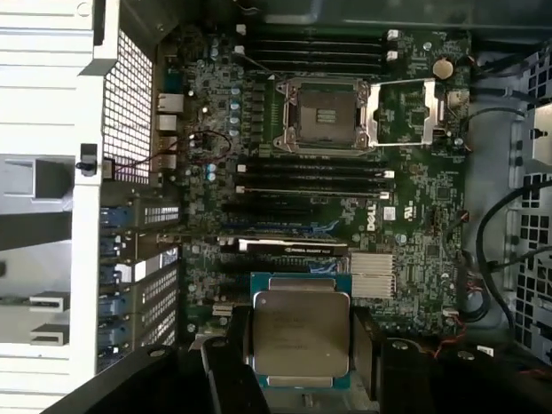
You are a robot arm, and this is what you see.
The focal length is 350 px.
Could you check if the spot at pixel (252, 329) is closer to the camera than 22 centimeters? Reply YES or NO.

YES

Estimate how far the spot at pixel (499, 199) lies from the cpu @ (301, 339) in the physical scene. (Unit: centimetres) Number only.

31.9

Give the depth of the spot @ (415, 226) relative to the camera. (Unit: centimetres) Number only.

35.7

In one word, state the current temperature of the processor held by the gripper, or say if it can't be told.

Unknown

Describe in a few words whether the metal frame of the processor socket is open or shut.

Open, swung to the right

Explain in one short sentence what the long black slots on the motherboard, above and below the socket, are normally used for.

They are normally used to hold a computer's memory modules.

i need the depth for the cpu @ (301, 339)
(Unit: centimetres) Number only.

15.5

